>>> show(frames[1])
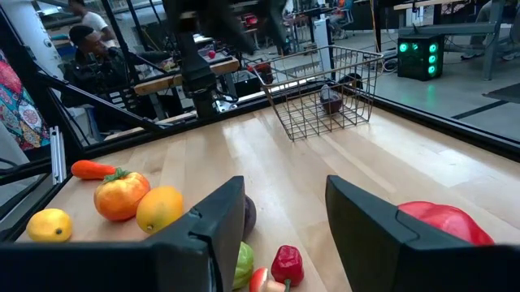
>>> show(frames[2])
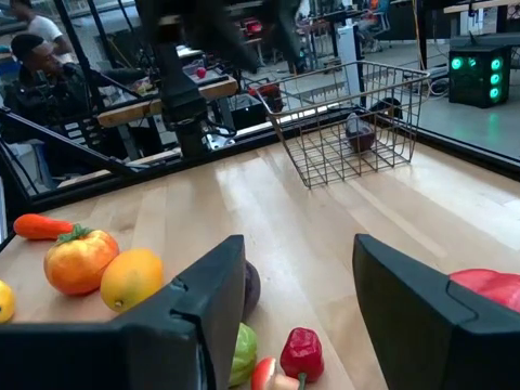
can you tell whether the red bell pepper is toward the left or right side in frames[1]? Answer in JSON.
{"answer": "right"}
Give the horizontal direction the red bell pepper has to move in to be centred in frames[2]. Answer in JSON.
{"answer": "left"}
